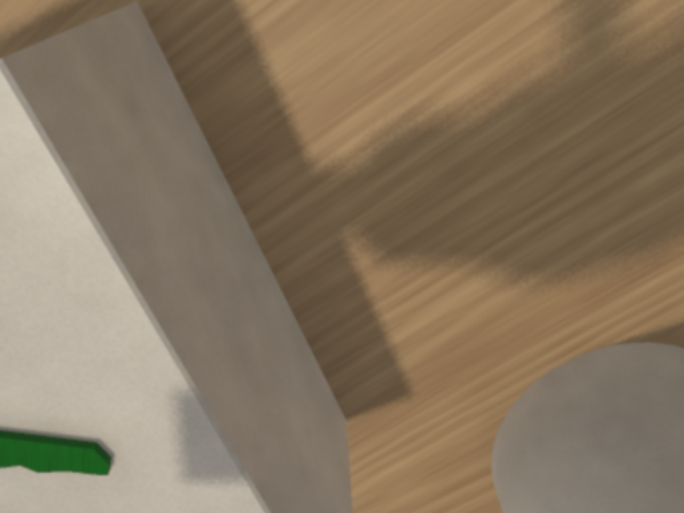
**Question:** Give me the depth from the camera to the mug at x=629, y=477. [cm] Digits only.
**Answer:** 20

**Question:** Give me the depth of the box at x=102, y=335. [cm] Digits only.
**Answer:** 13

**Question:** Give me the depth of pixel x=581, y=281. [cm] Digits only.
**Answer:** 24

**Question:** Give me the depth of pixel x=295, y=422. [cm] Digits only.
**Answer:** 19

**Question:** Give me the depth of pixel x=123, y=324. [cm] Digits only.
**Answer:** 13

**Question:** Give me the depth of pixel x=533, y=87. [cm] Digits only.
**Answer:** 21

